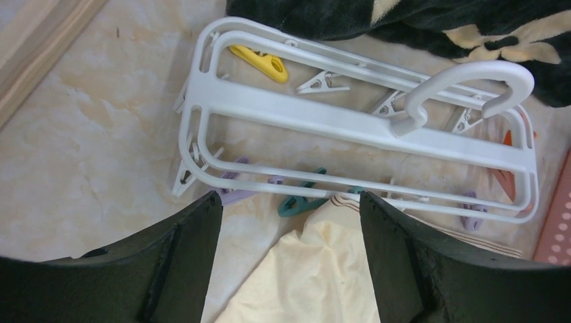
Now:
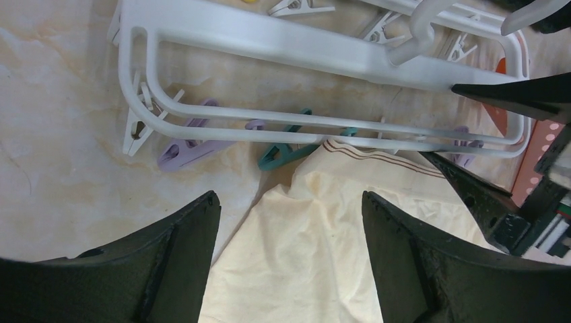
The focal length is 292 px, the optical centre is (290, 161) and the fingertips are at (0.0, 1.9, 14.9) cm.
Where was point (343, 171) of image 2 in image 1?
[351, 224]
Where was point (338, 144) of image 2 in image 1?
[343, 200]
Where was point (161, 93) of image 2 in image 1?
[206, 151]
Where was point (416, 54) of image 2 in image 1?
[412, 128]
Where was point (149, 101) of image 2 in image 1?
[197, 157]
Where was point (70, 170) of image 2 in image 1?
[131, 204]
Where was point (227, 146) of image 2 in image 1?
[252, 194]
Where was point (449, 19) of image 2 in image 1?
[450, 97]
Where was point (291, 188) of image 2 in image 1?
[303, 234]
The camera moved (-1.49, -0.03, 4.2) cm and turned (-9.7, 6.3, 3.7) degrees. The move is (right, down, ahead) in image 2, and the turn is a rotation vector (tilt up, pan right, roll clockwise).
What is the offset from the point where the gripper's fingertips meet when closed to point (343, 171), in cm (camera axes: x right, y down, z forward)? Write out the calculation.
Same point in image 1: (351, 224)
Lens distortion: small
Without the rotation = (351, 224) rotated by (9.7, -6.3, -3.7) degrees = (319, 170)
Parallax in x = 319 - 343 = -24 px
Pixels from centre = 319 - 290 = 29 px
Depth = (focal length × move right - pixels from centre × move ahead) / parallax = (292 × (-1.49) - 29 × 4.2) / (-24) = (-435.08 - 121.8) / (-24) = -556.88 / (-24) = 23.2 cm
Right of the camera = (x - centre x) × depth / focal length = (343 - 290) × 23.2 / 292 = 4.2 cm
Down from the camera = (y - centre y) × depth / focal length = (171 - 161) × 23.2 / 292 = 0.8 cm
Offset = (right, down, depth) - fingertips = (4.2, 0.8, 23.2) - (0.0, 1.9, 14.9) = (4.2, -1.1, 8.3) cm
If I closed now, would that point be between the fingertips? no
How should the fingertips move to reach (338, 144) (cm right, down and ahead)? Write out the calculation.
Same point in image 1: (343, 200)
Lens distortion: small
Without the rotation = (343, 200) rotated by (9.7, -6.3, -3.7) degrees = (311, 148)
Parallax in x = 311 - 338 = -27 px
Pixels from centre = 311 - 290 = 21 px
Depth = (focal length × move right - pixels from centre × move ahead) / parallax = (292 × (-1.49) - 21 × 4.2) / (-27) = (-435.08 - 88.2) / (-27) = -523.28 / (-27) = 19.4 cm
Right of the camera = (x - centre x) × depth / focal length = (338 - 290) × 19.4 / 292 = 3.2 cm
Down from the camera = (y - centre y) × depth / focal length = (144 - 161) × 19.4 / 292 = -1.1 cm
Offset = (right, down, depth) - fingertips = (3.2, -1.1, 19.4) - (0.0, 1.9, 14.9) = (3.2, -3.0, 4.5) cm
If I closed now, would that point be between the fingertips? no
